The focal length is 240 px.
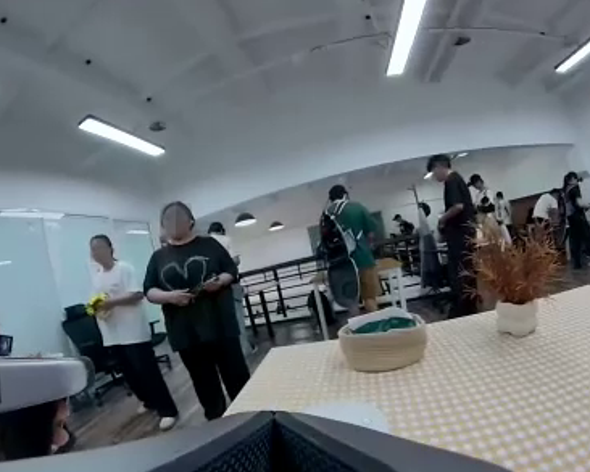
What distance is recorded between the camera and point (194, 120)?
3727 millimetres

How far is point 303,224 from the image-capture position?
16.895ft

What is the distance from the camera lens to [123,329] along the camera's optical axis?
4.927 feet

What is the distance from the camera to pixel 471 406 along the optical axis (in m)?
0.279

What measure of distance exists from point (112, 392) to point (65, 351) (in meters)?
0.746

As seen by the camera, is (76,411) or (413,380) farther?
(76,411)

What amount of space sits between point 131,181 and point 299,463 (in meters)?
4.777

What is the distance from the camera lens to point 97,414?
153.0cm

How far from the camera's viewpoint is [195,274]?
1.360m

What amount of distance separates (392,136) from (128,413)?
4.789 meters

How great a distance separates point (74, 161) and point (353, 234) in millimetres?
3772

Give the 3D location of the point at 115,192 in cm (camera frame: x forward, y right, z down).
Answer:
(337.5, -282.5, -81.3)

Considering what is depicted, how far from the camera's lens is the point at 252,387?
50.3 cm

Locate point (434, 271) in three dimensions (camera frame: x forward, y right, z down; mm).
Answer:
(2880, 1779, 392)

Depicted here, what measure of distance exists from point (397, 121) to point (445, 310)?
278.7 centimetres

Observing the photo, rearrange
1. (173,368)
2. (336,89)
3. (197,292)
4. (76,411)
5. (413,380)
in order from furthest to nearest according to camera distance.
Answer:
(336,89)
(173,368)
(76,411)
(197,292)
(413,380)

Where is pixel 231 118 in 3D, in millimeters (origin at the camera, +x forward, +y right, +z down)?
(3837, -996, -1944)

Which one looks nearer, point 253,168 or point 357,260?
point 357,260

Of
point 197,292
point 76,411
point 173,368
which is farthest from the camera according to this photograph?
point 173,368

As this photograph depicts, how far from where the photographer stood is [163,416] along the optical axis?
1435 millimetres

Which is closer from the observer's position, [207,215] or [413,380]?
[413,380]

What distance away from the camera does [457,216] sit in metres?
2.212

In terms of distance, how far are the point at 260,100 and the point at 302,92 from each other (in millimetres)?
658
